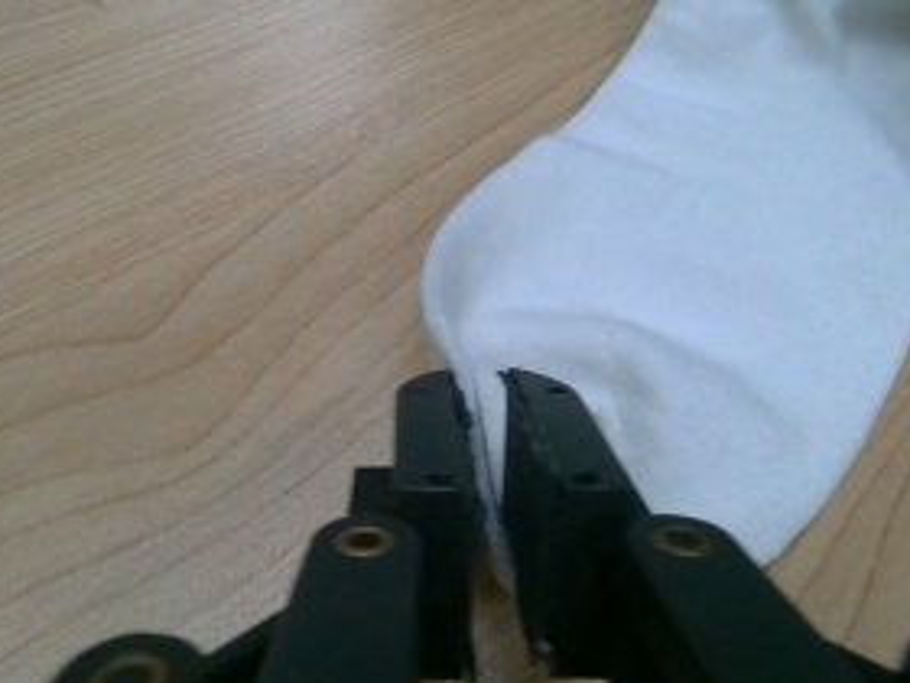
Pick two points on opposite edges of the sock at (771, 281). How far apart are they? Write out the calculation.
True size: about 7.7 cm
Edges: (542, 136), (899, 363)
Size in the image = sqrt((899 - 542)^2 + (363 - 136)^2) = 423 px
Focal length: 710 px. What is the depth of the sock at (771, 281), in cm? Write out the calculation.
Distance from the camera = focal length * true size / size in the image = 710 * 7.7 / 423 = 12.9 cm
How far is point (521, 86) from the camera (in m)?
0.163
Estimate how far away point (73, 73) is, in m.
0.161
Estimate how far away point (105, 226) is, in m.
0.139
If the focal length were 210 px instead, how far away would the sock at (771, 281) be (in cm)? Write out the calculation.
Distance from the camera = focal length * true size / size in the image = 210 * 7.7 / 423 = 3.8 cm
